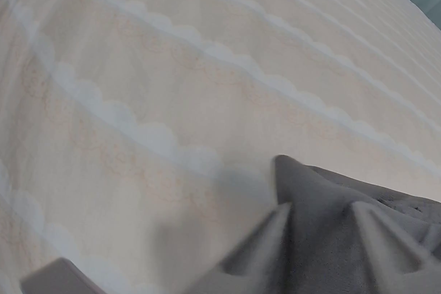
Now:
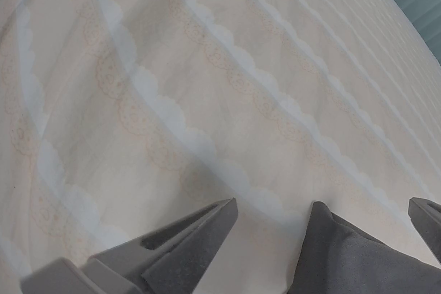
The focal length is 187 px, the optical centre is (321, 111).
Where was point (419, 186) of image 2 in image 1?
[413, 113]
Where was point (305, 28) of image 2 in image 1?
out of view
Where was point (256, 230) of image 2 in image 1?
[196, 197]
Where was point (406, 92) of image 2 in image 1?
[373, 22]
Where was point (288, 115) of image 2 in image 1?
[217, 60]
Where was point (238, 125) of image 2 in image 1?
[157, 84]
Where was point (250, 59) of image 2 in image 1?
[165, 19]
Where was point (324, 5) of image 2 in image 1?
out of view
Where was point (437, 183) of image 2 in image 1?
[434, 108]
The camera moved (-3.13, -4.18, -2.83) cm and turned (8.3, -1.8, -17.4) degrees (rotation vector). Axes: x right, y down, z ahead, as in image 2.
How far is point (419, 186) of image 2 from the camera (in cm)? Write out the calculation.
In image 1: (413, 113)
Lens distortion: too large to triangulate
Depth: about 26.1 cm
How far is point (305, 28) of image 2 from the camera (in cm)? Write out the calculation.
In image 1: out of view, so can't triangulate
Depth: about 22.7 cm
